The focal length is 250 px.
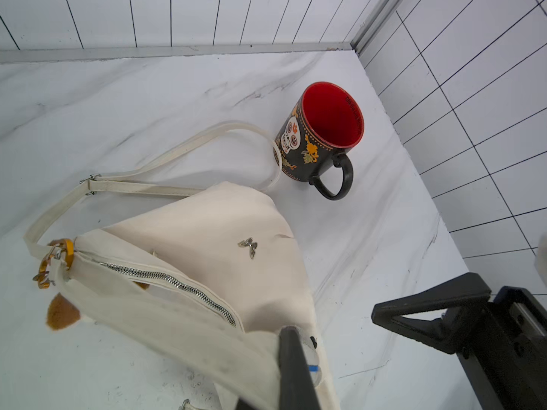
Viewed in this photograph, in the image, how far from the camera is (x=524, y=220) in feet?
1.547

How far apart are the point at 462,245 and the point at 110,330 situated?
2.149 feet

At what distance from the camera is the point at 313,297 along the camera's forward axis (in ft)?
1.245

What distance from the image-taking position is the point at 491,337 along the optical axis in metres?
0.181

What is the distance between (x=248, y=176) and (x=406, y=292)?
328mm

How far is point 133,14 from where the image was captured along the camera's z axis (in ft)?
1.152

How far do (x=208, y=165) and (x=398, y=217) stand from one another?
363 millimetres

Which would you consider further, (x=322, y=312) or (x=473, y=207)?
(x=473, y=207)

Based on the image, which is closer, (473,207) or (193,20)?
(193,20)

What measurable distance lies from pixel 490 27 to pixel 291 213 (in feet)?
1.460

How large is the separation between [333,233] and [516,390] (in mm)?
276

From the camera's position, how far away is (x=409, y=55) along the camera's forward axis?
0.541 meters

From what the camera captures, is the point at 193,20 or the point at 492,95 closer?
the point at 193,20

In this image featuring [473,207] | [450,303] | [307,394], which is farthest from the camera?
[473,207]

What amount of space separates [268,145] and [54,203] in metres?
0.299

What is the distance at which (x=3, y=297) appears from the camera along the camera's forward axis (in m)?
0.250

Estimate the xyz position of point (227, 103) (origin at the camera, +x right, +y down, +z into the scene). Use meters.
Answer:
(-0.076, -0.159, 0.418)

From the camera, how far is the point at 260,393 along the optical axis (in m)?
0.068

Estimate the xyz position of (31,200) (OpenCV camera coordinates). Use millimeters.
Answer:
(-275, -5, 279)

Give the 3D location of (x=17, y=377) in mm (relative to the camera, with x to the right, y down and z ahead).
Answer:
(-247, 156, 239)

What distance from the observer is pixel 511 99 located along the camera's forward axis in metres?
0.438

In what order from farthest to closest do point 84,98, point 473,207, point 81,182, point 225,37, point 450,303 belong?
point 473,207
point 225,37
point 84,98
point 81,182
point 450,303

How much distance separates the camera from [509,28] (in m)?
0.414
